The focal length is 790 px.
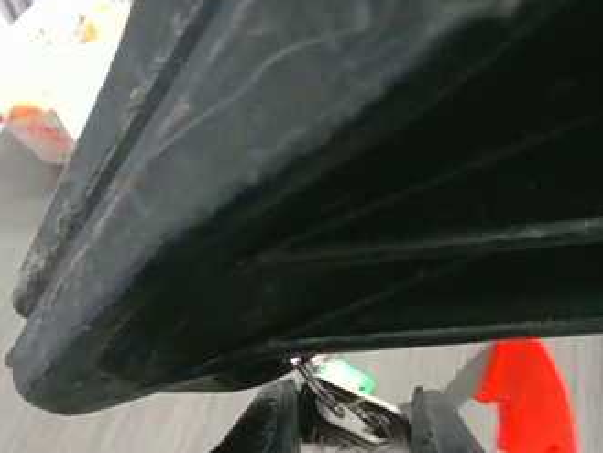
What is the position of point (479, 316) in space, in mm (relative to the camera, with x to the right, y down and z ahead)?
(21, 10, 90)

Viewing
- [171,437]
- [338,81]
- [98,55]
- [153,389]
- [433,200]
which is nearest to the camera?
[338,81]

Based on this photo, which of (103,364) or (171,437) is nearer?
(103,364)

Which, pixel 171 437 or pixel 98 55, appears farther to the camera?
pixel 98 55

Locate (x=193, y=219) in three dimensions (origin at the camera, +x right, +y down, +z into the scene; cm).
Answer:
(-0.9, 0.0, 6.6)

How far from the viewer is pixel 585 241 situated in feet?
0.23

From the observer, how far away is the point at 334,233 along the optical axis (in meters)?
0.07

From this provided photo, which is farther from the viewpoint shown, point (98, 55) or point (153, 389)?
point (98, 55)

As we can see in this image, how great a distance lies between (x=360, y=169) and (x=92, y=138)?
29 mm

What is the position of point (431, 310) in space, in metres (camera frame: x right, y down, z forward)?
(0.015, 0.010, 0.091)

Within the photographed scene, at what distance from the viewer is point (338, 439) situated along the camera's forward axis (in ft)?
0.44

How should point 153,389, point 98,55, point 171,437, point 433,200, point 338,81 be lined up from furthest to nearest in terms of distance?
point 98,55 → point 171,437 → point 153,389 → point 433,200 → point 338,81

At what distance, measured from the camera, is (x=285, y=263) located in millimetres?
75

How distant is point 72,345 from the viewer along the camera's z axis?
0.271 ft

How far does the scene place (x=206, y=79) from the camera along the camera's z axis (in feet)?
0.21

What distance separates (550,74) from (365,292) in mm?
34

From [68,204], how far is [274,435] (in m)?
0.05

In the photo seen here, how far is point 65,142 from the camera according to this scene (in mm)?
812

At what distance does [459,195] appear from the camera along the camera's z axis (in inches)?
2.89

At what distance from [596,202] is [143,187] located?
0.04m

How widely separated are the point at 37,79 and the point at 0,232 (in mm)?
169

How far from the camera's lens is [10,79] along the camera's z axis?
72.9 centimetres

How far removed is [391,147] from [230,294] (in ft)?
0.08
